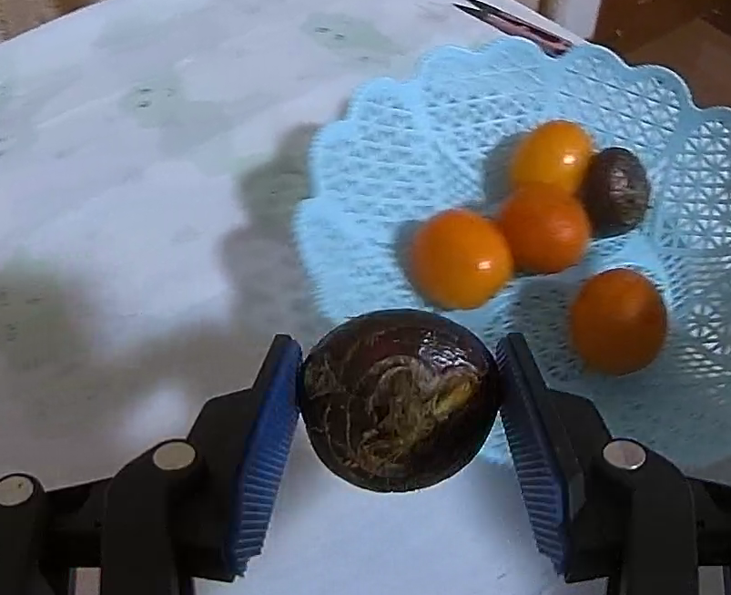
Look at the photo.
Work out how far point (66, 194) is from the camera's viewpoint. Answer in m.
0.274
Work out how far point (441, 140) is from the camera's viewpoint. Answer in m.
0.254
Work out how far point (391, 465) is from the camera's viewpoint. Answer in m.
0.107
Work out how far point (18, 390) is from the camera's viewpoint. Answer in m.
0.210
